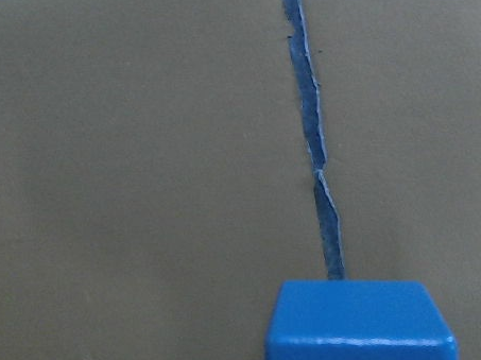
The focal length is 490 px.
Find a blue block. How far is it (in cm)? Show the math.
Position in the image: (338, 333)
Endpoints: (268, 334), (451, 334)
Size in the image = 451 - 268 = 183 px
Physical size ≈ 4.5 cm
Distance from the camera = focal length * physical size / size in the image = 490 * 4.5 / 183 = 12.0 cm
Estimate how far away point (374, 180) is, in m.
0.201
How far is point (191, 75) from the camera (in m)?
0.209
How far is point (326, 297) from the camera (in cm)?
14.1
